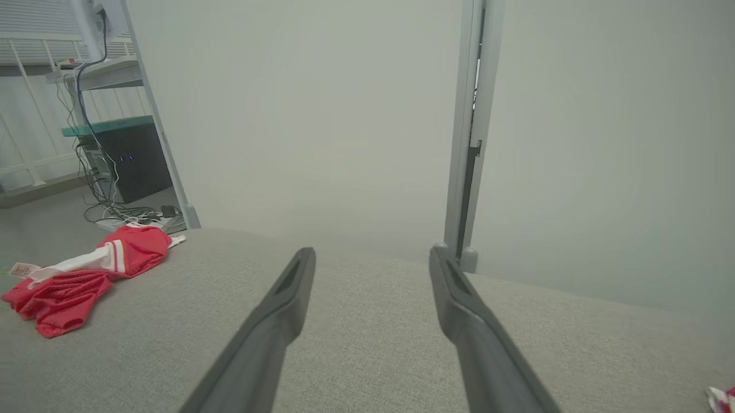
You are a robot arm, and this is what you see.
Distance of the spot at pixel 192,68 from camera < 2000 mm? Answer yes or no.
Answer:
Yes
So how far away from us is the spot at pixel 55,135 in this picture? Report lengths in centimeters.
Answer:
184.4 cm
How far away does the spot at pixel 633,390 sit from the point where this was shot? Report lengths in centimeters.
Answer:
23.6 cm
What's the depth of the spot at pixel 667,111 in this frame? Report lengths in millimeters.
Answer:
453 mm
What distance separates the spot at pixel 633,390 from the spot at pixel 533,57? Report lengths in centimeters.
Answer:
53.7 cm
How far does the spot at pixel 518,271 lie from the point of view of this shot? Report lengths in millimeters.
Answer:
696 mm
